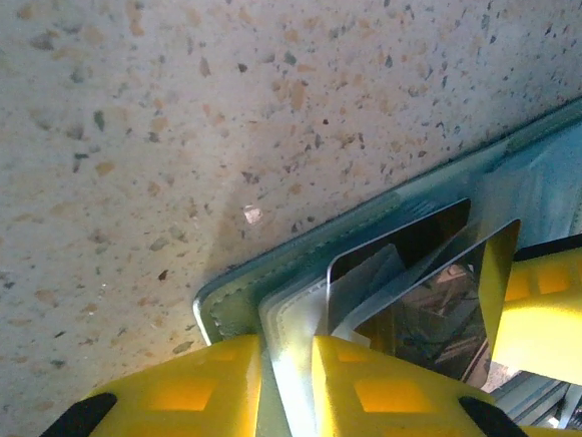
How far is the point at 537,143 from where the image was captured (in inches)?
5.08

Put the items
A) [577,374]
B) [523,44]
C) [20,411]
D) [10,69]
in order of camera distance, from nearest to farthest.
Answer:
1. [10,69]
2. [20,411]
3. [523,44]
4. [577,374]

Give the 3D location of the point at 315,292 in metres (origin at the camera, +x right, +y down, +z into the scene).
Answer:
(0.005, 0.016, 0.084)

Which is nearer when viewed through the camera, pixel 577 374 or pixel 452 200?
pixel 452 200

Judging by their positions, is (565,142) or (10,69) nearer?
(10,69)

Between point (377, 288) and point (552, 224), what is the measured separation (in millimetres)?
102

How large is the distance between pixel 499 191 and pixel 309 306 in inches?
3.00

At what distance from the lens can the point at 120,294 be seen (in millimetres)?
73

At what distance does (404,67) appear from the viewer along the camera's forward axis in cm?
8.9

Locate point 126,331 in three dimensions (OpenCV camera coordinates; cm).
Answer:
(-3.3, 2.3, 7.7)

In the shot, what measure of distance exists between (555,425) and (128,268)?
1.281 ft

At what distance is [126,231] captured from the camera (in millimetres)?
69

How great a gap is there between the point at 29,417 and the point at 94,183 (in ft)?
0.158

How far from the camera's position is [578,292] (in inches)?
4.59

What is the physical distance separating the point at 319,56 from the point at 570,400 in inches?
14.20

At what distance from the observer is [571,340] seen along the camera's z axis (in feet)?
0.412

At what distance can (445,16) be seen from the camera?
0.090 metres

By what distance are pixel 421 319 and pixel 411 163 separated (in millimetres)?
41

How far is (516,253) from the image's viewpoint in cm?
13.5

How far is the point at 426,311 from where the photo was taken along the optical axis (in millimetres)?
103

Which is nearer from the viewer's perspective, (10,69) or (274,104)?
(10,69)

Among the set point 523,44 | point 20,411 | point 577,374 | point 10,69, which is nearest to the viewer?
point 10,69

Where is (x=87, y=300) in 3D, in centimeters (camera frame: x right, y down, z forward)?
(-3.7, 1.5, 7.0)
